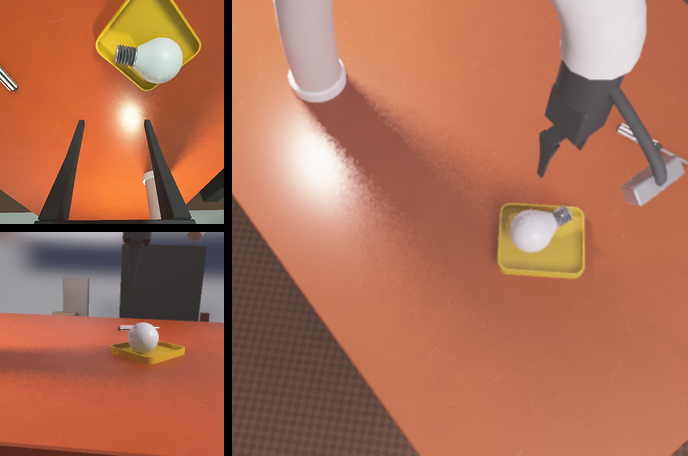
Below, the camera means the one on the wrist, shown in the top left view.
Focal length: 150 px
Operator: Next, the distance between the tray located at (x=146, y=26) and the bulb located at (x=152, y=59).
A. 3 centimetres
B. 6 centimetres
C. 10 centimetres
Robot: B
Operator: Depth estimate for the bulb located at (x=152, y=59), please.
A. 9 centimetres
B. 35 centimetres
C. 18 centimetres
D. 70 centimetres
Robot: C
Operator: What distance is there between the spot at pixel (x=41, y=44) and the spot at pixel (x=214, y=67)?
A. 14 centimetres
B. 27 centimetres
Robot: B
